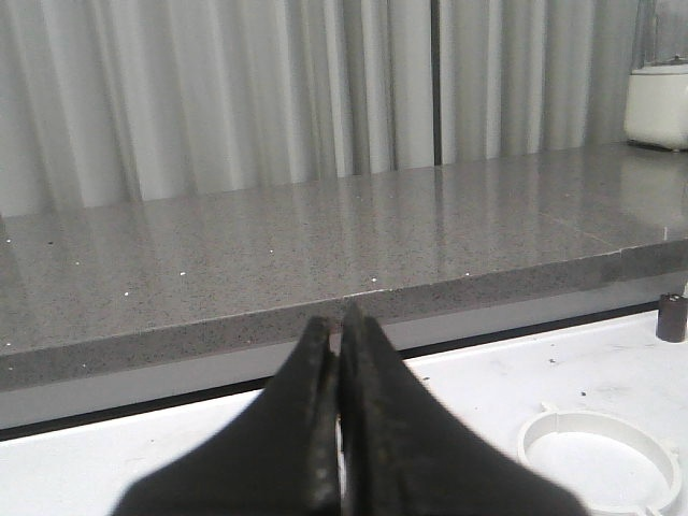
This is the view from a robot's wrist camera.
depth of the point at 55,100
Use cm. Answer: 106.6 cm
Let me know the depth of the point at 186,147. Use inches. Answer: 46.1 in
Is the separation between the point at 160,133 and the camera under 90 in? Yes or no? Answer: yes
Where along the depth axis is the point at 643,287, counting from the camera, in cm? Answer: 69.2 cm
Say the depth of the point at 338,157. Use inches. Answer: 48.4 in
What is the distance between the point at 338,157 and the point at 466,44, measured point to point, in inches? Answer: 15.6 in
